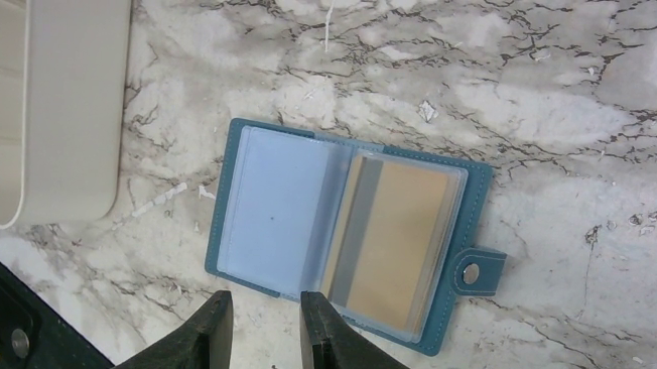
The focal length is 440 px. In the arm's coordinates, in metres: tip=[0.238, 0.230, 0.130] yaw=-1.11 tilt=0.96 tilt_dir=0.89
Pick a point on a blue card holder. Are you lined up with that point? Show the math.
Blue card holder: at (285, 166)
Spot straight below the gripper: (372, 272)
Error right in the image ≈ -0.050 m
Error up in the image ≈ 0.061 m
Image right, in the arm's axes = (cos(yaw), sin(yaw)) = (cos(-1.11), sin(-1.11)) = (0.445, -0.896)
Image up, in the arm's axes = (-sin(yaw), cos(yaw)) = (0.896, 0.445)
Move = error right × image right + error up × image up = -0.050 × (0.445, -0.896) + 0.061 × (0.896, 0.445) = (0.032, 0.072) m
Target = tip + move = (0.238, 0.230) + (0.032, 0.072) = (0.270, 0.302) m
Distance to move = √(0.032² + 0.072²) = 0.079 m
Lined up (within 0.02 m)? 0.079 ≥ 0.02, so no
